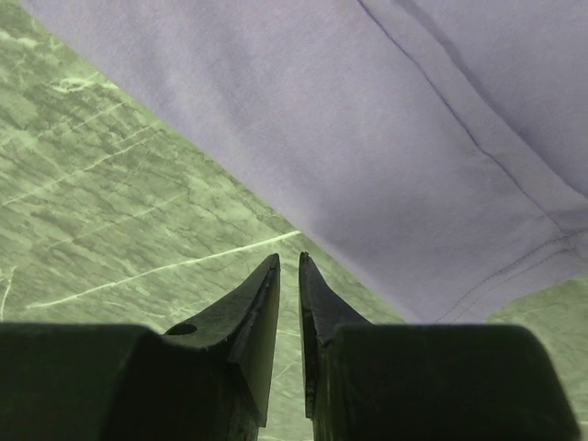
Camera distance of the surface at (417, 147) (cm)? Roughly is fine. Spell it out. Answer: Fifteen centimetres.
How far away does the surface at (339, 137) sit from the point where this was shot (cm)? Roughly is fine. Spell it out. Answer: Sixteen centimetres.
Can you tell me whether the surface at (42, 98) or the surface at (512, 309) is closer to the camera? Answer: The surface at (42, 98).
